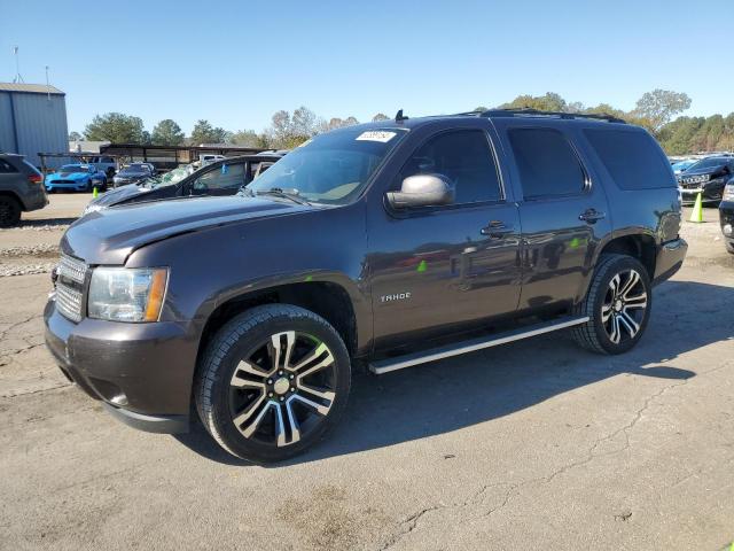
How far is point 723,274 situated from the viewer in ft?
27.6

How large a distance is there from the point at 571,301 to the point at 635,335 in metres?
0.89

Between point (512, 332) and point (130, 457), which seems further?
point (512, 332)

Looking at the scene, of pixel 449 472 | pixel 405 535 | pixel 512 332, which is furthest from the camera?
pixel 512 332

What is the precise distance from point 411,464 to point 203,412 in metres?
1.18

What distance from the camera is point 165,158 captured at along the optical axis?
58.1m

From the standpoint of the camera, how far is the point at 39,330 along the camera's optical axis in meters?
5.50

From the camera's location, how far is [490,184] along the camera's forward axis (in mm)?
4113

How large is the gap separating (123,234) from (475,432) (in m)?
2.38

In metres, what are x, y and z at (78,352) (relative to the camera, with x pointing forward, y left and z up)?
(2.94, 1.47, -0.40)

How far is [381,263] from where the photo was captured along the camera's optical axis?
3.47m

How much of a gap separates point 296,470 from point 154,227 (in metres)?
1.54

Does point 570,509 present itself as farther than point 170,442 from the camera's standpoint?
No

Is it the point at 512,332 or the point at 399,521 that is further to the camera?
the point at 512,332

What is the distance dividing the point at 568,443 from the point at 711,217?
15349 millimetres

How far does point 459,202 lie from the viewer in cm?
392

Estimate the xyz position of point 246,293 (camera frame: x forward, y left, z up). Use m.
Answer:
(3.11, 0.65, -0.10)

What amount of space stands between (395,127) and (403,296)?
49.5 inches

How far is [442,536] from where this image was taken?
2.62 meters

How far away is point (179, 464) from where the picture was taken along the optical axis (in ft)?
10.6

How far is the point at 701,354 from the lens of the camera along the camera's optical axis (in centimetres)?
504

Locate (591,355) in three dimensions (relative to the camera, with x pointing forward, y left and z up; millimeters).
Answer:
(5016, -1955, -695)

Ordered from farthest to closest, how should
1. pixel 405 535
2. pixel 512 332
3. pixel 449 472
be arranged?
pixel 512 332 > pixel 449 472 > pixel 405 535
